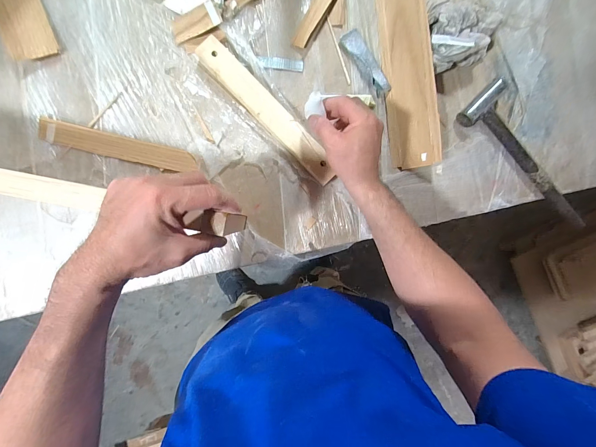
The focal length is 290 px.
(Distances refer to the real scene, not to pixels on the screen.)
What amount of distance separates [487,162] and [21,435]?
2.218 ft

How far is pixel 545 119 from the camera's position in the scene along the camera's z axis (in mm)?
521

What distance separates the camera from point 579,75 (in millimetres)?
525

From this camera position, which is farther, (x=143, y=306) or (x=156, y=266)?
(x=143, y=306)

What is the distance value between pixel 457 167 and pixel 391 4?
29.8cm

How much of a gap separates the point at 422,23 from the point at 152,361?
1.51m

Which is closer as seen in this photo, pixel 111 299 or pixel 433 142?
pixel 111 299

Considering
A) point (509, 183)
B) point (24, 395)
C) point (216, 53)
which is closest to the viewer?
point (24, 395)

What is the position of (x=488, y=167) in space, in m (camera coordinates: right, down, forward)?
(0.339, -0.099, 0.510)

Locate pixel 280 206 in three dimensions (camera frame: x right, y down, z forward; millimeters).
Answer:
(-30, -29, 486)

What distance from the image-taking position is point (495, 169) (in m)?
0.51

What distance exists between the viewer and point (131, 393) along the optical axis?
1.27 m

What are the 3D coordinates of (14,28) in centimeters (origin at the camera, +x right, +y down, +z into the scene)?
(-42.8, -29.5, 43.4)

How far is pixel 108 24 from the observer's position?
461mm

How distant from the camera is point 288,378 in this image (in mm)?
245

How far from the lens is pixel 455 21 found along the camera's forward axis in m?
0.45

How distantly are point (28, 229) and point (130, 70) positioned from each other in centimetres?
30.4

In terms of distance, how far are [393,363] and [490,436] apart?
11.8 centimetres

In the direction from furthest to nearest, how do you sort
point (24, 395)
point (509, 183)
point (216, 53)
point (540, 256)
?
point (540, 256) > point (509, 183) > point (216, 53) > point (24, 395)

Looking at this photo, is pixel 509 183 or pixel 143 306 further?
pixel 143 306

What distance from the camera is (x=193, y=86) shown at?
0.47m

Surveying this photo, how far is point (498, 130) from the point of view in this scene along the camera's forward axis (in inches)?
19.94

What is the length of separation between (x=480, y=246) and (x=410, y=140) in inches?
44.50
